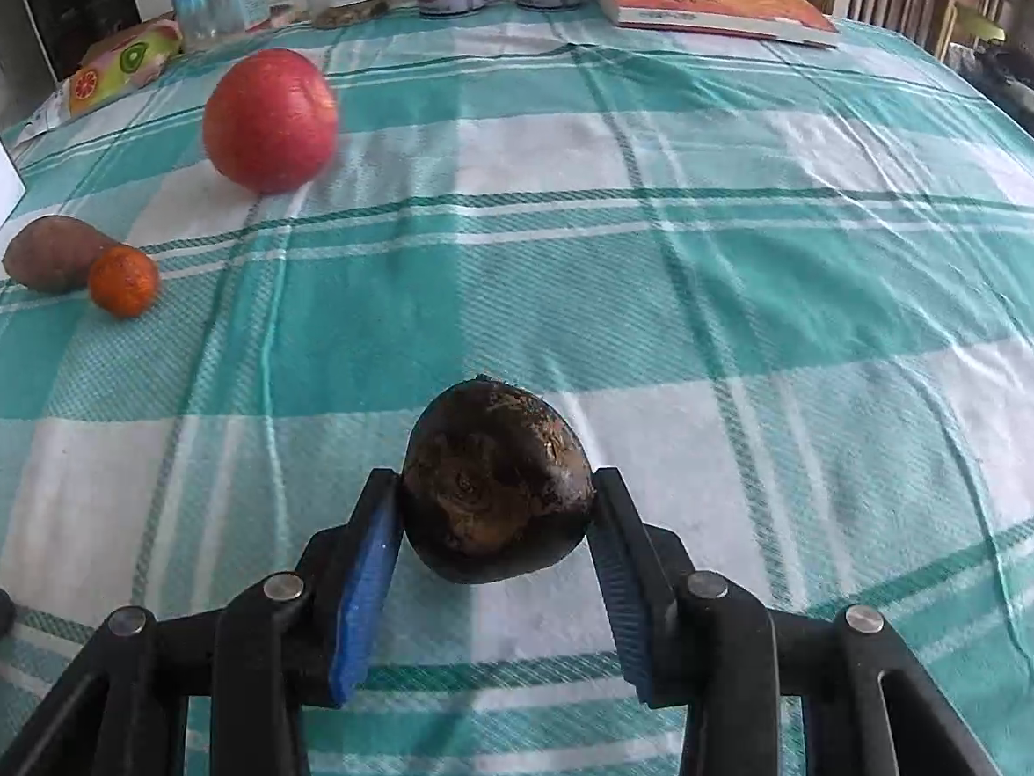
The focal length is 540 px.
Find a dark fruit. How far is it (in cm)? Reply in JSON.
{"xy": [495, 500], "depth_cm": 10.3}
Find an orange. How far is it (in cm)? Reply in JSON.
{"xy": [124, 281], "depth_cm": 17.7}
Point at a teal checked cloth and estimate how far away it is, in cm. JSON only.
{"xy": [857, 345], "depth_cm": 16.2}
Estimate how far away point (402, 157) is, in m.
0.25
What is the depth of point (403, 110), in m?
0.28
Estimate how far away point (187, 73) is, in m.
0.40
